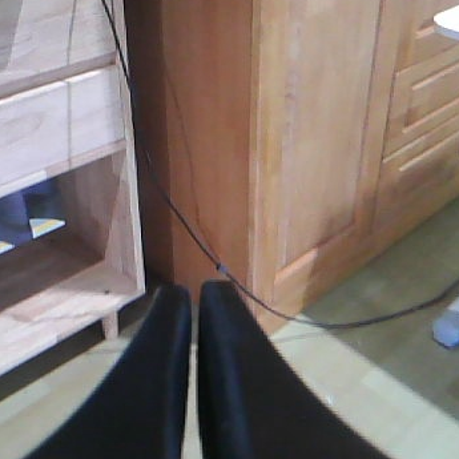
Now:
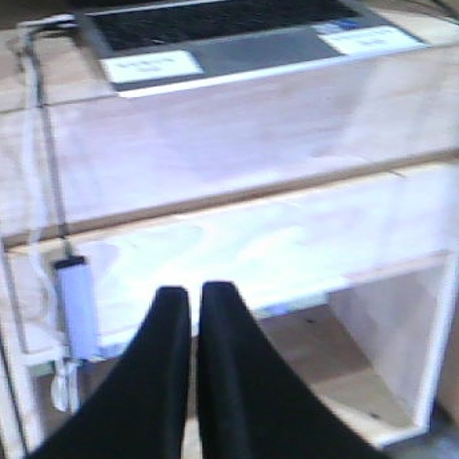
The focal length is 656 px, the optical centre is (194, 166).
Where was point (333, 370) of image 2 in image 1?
[73, 269]
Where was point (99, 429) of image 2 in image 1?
on the gripper
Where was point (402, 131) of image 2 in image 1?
[58, 46]
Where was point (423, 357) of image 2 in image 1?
[131, 233]
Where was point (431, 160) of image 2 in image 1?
[89, 68]
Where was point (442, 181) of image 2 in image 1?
[101, 83]
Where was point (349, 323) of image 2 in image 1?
[82, 232]
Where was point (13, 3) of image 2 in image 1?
out of view
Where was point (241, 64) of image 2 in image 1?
out of view
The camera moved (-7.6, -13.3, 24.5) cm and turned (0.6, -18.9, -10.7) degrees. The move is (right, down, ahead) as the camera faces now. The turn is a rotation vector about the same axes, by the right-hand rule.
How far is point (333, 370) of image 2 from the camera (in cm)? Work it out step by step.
In image 1: (73, 269)
Lens distortion: small
Corrected for the turn = (73, 269) rotated by (-0.6, 18.9, 10.7) degrees = (273, 271)
Parallax in y = 271 - 370 = -99 px
Pixels from centre = 271 - 166 = 105 px
Depth = (focal length * move down - pixels from centre * move ahead) / parallax = (656 * (-13.3) - 105 * 24.5) / (-99) = (-8724.8 - 2572.5) / (-99) = -11297.3 / (-99) = 114.1 cm
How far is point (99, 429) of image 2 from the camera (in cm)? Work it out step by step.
In image 1: it moves with the camera, so can't triangulate
Depth by eye ~ 7.3 cm
